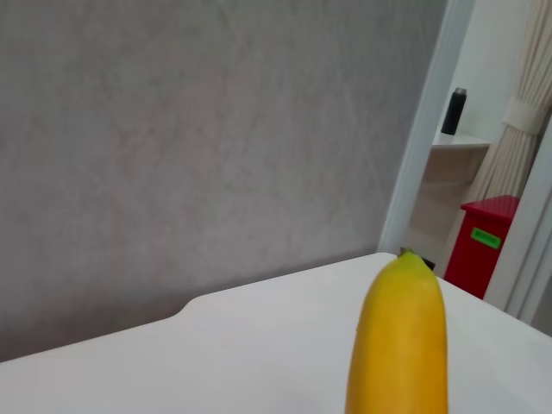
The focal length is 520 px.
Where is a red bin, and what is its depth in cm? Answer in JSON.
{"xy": [484, 241], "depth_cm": 161.5}
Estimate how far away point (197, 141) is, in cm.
51.0
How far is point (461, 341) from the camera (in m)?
0.589
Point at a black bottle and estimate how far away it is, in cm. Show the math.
Pixel: (454, 111)
Edge pixels: (447, 133), (461, 88)
Span in the image = √((461 - 447)² + (133 - 88)²) = 47 px
Real span ≈ 15.6 cm
Depth = focal length × real span / span in the image = 520 × 15.6 / 47 = 172.6 cm
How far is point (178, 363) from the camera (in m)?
0.466
